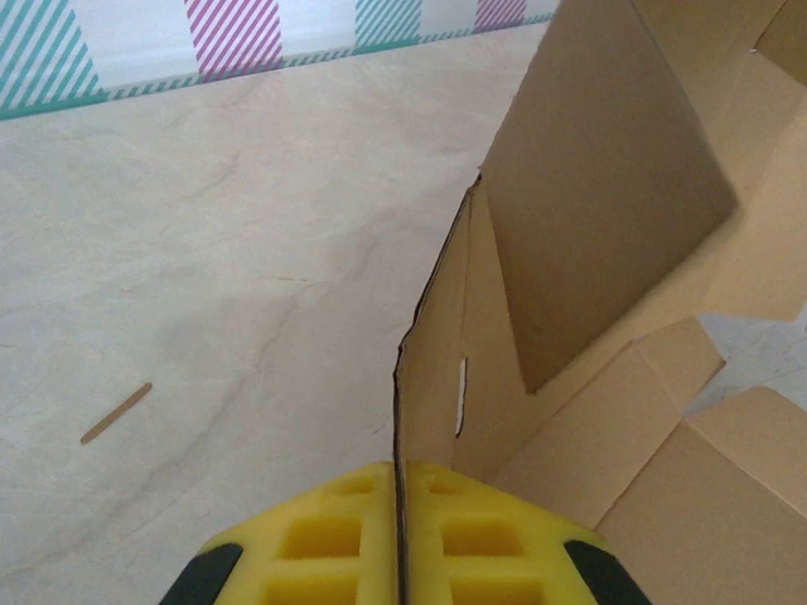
Left/right offset of the small wooden stick at column 117, row 412 with respect to the end effector? Answer in a sentence.
With respect to the gripper tips, the lateral displacement of the small wooden stick at column 117, row 412 is 138 millimeters to the left.

How much farther forward along the tool axis is the small wooden stick at column 117, row 412 than the fingertips? Answer in a sentence.
Along the gripper's pointing direction, the small wooden stick at column 117, row 412 lies ahead of the fingertips by 128 millimeters.

